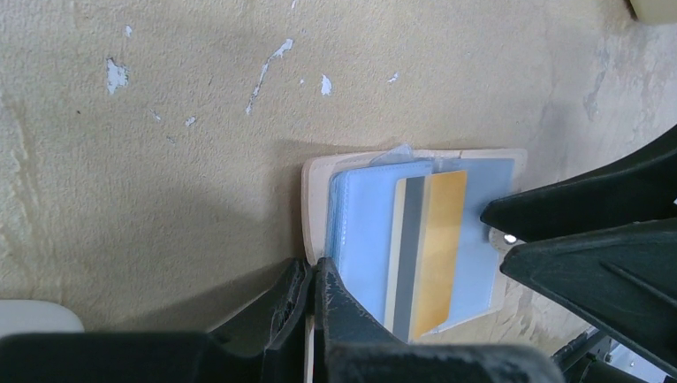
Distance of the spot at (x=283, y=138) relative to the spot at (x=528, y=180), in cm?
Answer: That's roughly 20.1 cm.
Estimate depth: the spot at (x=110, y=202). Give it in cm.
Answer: 10.6 cm or so.
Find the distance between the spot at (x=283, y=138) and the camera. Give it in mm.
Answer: Close to 137 mm.
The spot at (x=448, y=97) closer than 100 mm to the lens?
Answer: no
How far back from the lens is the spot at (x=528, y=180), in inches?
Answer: 10.5 in or so.
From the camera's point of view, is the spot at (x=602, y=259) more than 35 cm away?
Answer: no
